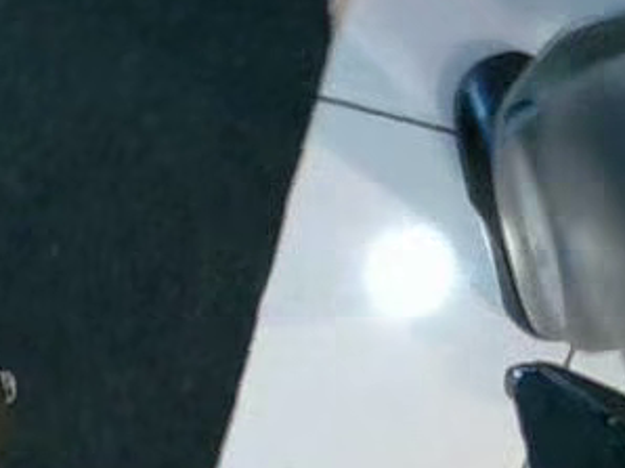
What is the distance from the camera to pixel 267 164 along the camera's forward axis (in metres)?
0.553

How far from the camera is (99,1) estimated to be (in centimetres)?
52.0

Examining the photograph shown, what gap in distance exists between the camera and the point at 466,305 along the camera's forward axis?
0.588 metres

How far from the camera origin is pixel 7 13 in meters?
0.518

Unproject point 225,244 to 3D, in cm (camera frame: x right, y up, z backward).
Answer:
(-5.8, -0.7, -56.3)

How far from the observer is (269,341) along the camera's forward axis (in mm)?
584

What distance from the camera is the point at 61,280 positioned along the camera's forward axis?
1.832ft

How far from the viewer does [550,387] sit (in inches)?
4.25

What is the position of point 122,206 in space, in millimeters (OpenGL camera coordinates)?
(-125, 18, -550)

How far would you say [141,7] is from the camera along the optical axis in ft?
1.717

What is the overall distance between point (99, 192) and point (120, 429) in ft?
0.562

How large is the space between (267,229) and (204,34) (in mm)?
130

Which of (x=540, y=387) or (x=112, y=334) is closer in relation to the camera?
(x=540, y=387)

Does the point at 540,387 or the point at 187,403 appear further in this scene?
the point at 187,403

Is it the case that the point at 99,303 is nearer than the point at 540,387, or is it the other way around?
the point at 540,387

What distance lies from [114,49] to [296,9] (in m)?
0.115

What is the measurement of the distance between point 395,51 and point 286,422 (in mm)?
262

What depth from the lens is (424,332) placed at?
0.591 metres

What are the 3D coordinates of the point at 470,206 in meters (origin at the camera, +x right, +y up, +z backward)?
(0.101, 0.017, -0.573)

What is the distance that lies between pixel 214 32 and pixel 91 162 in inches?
4.48

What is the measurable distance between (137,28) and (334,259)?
196 mm
